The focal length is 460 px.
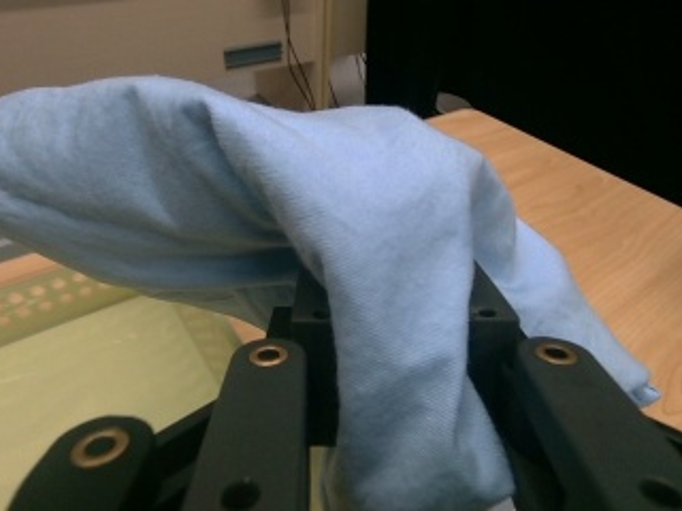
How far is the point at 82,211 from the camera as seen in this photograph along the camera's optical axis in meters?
0.103

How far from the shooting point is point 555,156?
0.636 meters

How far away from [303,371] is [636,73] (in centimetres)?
118.9

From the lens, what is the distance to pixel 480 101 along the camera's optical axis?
154.2 cm

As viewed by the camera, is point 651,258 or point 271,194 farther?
point 651,258

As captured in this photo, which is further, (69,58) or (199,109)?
(69,58)

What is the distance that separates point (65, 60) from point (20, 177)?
4.769 ft

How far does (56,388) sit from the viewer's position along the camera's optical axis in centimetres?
32.9

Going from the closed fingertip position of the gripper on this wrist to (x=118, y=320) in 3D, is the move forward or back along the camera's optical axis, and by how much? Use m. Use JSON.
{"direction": "forward", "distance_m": 0.266}

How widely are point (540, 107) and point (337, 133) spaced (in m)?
1.366

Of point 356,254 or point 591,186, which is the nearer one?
point 356,254

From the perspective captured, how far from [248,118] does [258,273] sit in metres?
0.043

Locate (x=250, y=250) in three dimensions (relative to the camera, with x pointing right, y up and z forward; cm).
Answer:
(-2.2, 0.1, 11.1)

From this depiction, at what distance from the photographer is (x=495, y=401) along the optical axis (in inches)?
3.16

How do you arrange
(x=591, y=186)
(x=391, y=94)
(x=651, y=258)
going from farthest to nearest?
(x=391, y=94), (x=591, y=186), (x=651, y=258)

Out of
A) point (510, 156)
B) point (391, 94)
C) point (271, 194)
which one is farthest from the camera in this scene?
point (391, 94)

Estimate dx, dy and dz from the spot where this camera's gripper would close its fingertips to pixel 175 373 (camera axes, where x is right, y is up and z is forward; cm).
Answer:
(-13.2, -8.1, 23.1)

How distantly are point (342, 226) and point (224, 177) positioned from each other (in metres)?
0.029

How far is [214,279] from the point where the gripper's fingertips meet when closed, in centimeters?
4.1

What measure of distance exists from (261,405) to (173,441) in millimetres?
17

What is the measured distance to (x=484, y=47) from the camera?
1.432 metres

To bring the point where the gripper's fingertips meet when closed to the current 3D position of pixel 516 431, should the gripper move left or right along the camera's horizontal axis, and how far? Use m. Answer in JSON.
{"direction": "right", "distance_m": 0.019}

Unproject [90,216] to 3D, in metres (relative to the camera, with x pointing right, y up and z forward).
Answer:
(-0.057, 0.009, 0.104)

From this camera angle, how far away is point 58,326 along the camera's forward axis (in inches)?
14.57

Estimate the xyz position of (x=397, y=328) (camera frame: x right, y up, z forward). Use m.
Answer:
(0.009, -0.011, 0.072)

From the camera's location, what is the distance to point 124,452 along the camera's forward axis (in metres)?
0.057

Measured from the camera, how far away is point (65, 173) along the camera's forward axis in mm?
98
